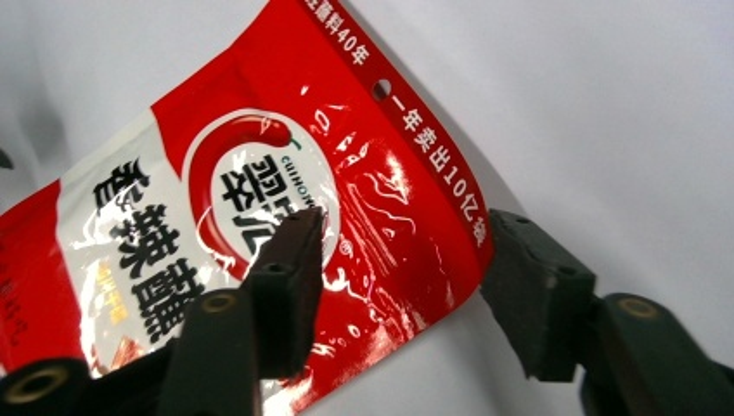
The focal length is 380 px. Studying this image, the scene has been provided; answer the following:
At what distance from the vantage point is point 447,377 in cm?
12.5

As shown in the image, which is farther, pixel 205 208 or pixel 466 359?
pixel 205 208

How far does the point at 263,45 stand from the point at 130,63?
85 millimetres

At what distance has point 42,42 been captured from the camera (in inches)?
8.99

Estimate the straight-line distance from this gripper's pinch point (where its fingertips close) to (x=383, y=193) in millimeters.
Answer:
29

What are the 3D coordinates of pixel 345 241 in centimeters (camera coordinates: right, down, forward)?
(-0.8, 1.2, 14.1)

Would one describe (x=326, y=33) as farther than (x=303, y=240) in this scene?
Yes

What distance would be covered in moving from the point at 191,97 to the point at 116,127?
4.8 cm

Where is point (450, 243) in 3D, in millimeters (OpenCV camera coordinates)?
(28, 12, 125)

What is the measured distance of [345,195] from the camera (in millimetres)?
145

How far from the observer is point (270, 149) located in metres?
0.16

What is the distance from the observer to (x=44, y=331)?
5.99 inches

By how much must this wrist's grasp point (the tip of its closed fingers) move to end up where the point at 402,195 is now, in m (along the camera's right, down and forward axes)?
(0.004, -0.011, 0.023)

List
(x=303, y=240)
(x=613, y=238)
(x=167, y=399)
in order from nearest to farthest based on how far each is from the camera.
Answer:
(x=167, y=399) < (x=303, y=240) < (x=613, y=238)

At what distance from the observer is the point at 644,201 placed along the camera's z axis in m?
0.12

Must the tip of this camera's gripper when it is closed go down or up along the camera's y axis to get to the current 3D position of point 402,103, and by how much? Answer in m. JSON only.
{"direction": "up", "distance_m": 0.045}

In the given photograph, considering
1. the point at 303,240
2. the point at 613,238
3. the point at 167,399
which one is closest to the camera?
the point at 167,399

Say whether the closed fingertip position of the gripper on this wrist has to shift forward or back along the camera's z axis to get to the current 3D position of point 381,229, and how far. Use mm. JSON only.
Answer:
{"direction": "forward", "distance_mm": 24}

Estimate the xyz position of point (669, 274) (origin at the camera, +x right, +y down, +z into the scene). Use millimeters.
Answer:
(93, 20, 115)

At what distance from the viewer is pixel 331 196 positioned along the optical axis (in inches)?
5.76

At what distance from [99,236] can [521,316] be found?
0.563 feet

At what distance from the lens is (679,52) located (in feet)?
0.43

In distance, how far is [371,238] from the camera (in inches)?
5.41

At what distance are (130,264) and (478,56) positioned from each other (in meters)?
0.17

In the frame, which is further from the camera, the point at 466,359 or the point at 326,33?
the point at 326,33
